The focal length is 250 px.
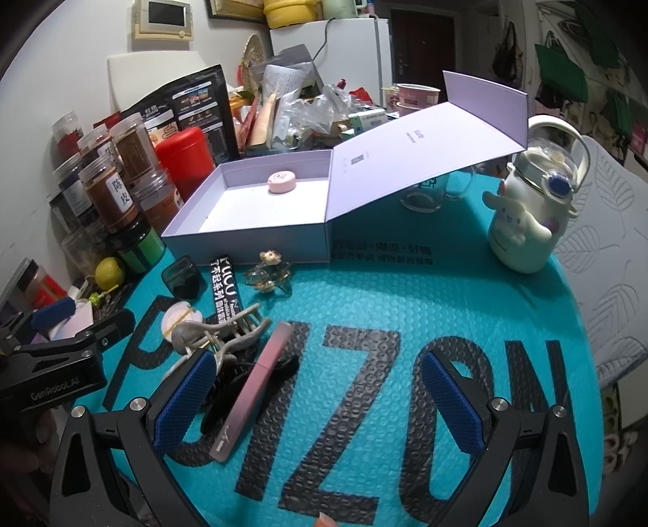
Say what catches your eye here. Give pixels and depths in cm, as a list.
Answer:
- white character bottle (527, 219): 18.5 cm
- open lilac box (243, 247): 28.7 cm
- box lid (425, 146): 23.6 cm
- gold ornament (269, 274): 25.6 cm
- pink round case (282, 181): 40.2 cm
- pink tube (255, 385): 17.6 cm

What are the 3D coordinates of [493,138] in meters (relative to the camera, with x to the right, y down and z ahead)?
(0.182, -0.145, 0.184)

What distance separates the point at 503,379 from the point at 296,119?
574 millimetres

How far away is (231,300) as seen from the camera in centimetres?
24.9

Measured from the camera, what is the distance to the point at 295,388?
19.9 centimetres

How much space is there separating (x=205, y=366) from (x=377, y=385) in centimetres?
14.6

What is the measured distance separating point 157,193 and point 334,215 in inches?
11.48

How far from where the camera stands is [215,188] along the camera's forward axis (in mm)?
417

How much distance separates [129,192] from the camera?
305mm

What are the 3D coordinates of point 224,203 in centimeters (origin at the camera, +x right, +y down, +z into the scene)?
(-17.6, -13.6, 42.3)

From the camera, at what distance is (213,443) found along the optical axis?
166 mm

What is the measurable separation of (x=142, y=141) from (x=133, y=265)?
0.653 feet

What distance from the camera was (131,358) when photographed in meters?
0.225

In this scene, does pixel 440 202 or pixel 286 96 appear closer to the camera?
pixel 440 202

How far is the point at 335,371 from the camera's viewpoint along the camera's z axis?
0.205 metres

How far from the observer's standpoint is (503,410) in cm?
5.8

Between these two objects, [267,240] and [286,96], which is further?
[286,96]

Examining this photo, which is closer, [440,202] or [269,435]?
[269,435]
